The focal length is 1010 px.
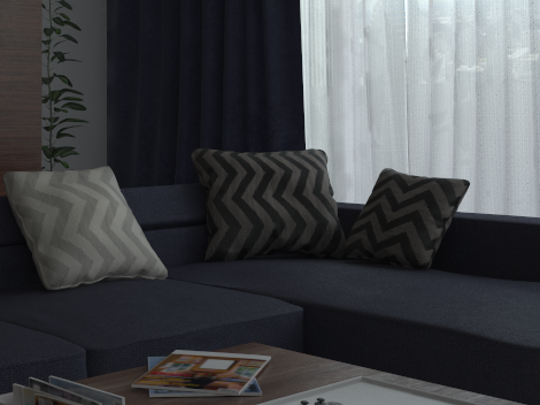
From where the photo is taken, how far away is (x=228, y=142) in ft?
17.9

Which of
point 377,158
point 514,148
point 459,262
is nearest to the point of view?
point 459,262

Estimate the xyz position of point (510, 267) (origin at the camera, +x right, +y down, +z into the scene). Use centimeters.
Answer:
(84, 22, 374)

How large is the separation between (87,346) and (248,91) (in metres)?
2.86

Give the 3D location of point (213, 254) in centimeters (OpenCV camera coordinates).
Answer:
(-22, 20, 401)

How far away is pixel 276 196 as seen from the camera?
410 centimetres

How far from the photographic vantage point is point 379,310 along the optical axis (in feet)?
10.3

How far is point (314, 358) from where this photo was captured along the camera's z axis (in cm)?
236

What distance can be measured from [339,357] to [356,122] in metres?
1.98

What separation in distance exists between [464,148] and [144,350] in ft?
7.47

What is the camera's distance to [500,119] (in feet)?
14.7

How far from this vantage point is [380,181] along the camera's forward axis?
4.05 m

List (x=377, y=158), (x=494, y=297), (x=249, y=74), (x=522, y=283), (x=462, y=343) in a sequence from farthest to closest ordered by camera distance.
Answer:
(x=249, y=74), (x=377, y=158), (x=522, y=283), (x=494, y=297), (x=462, y=343)

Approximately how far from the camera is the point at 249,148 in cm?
539

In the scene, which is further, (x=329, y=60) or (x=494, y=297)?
(x=329, y=60)

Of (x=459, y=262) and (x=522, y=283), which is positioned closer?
(x=522, y=283)

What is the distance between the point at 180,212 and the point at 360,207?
732 mm

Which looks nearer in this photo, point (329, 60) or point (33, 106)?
point (33, 106)

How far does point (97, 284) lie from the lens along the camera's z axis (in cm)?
340

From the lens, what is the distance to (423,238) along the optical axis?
3.77 meters

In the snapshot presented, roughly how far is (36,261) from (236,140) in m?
2.27

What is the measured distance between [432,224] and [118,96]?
287 centimetres

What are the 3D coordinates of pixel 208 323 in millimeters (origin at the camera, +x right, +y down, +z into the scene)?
(-177, 339, 2957)
